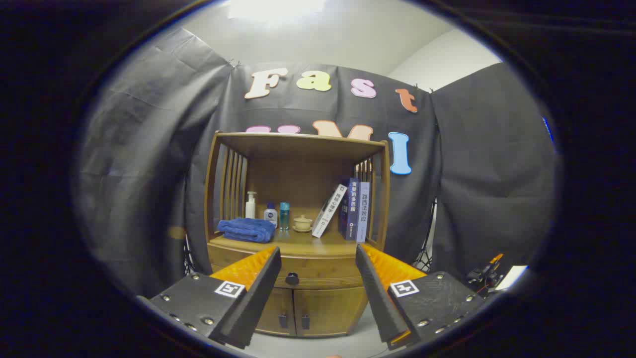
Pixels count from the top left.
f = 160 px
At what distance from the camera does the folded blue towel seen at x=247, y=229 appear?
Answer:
462 millimeters
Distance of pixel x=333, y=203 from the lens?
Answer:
609 millimeters
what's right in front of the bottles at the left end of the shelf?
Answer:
a crumpled-looking blue towel is in front of them.
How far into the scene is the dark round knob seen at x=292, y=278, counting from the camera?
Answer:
369 millimeters
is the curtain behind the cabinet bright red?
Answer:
no, the curtain behind the cabinet is black.
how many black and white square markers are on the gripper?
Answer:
there are two, one on each side.
